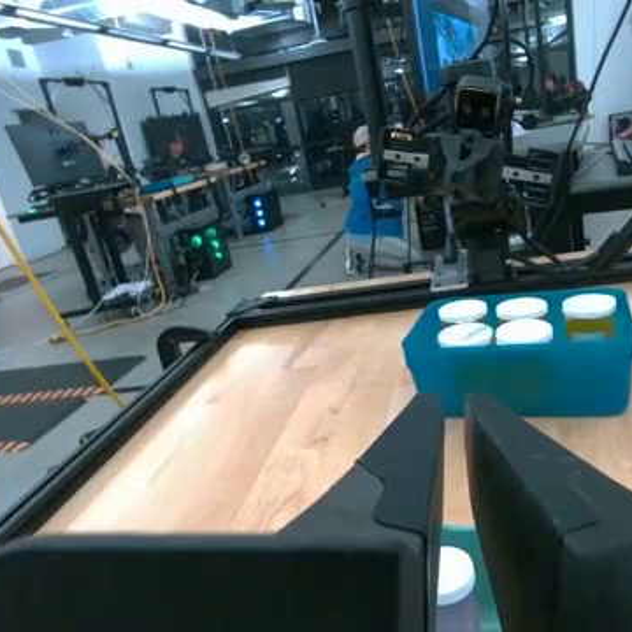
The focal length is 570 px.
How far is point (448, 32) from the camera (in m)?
1.168
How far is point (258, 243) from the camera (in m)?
5.591
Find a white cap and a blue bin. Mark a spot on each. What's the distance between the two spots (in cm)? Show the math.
White cap: at (522, 332), depth ≈ 45.2 cm
Blue bin: at (564, 378), depth ≈ 43.6 cm
Gap in the image plane ≈ 4.5 cm
Depth gap = 45.2 − 43.6 = 1.6 cm
Total distance = √(gap in the image plane² + depth gap²) = √(4.5² + 1.6²) = 4.8 cm
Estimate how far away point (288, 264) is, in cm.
492.3
